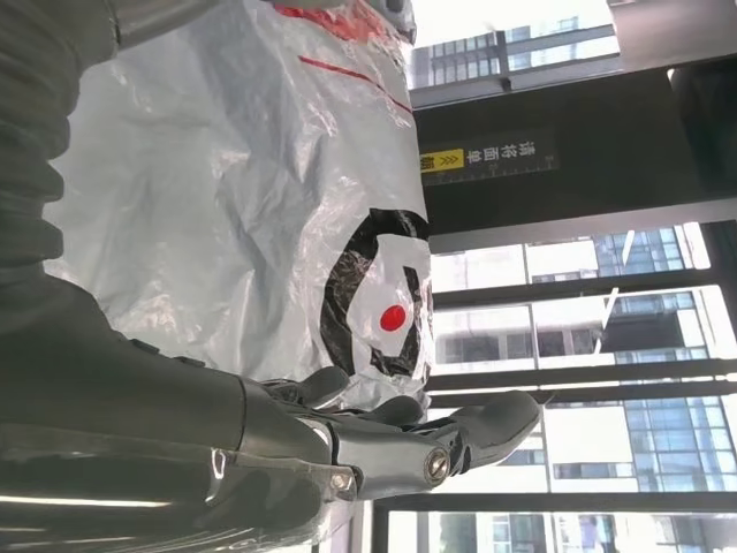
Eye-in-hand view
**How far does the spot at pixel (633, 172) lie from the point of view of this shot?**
40.9 centimeters or so.

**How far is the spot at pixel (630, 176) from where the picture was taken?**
Around 40.9 centimeters.

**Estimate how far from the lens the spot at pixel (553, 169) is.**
43.6 centimeters from the camera.

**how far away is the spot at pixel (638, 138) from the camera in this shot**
Its depth is about 41.7 centimeters.

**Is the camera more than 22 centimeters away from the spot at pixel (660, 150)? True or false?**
True.

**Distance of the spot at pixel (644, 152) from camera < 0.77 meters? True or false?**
True.

